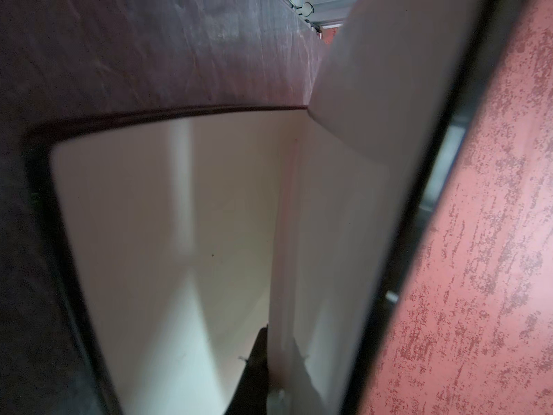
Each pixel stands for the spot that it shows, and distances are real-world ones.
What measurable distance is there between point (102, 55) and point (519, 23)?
0.43m

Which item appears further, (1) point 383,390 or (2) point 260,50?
(1) point 383,390

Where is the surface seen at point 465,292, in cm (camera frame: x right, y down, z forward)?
(32.7, 13.8, 39.0)

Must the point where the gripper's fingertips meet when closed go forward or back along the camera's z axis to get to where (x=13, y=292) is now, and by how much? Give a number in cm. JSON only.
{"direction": "back", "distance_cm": 3.1}

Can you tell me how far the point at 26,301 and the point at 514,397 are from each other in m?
0.69

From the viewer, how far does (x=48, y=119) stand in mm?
66

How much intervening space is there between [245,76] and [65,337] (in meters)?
0.14

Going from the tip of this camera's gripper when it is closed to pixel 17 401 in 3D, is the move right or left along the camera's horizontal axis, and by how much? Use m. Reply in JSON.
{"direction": "left", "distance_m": 0.073}

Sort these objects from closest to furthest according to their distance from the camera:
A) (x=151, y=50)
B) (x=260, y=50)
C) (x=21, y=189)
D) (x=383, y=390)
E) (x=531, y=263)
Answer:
(x=21, y=189), (x=151, y=50), (x=260, y=50), (x=531, y=263), (x=383, y=390)

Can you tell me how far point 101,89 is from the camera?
3.00 inches

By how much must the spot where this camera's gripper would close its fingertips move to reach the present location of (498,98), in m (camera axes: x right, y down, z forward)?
(0.289, -0.184, 0.199)

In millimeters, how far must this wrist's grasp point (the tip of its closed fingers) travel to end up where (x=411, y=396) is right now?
623

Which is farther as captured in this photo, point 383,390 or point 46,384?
point 383,390

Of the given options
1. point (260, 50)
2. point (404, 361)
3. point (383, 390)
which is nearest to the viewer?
point (260, 50)

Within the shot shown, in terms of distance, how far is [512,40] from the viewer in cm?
27.1

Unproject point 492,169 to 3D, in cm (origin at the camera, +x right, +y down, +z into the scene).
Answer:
(30.9, -5.1, 32.0)

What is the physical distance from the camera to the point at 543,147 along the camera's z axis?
11.41 inches

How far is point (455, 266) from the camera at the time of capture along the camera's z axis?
38.2 cm

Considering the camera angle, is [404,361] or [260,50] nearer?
[260,50]

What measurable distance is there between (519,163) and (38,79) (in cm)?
46.4

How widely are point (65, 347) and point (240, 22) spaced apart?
0.16 m

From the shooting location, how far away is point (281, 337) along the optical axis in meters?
0.08

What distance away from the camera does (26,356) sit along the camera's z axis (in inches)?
2.65

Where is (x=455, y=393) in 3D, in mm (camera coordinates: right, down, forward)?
(367, 356, 464)

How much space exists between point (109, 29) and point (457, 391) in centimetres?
69.7

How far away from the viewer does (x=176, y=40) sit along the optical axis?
9.9 centimetres

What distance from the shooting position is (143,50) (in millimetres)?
87
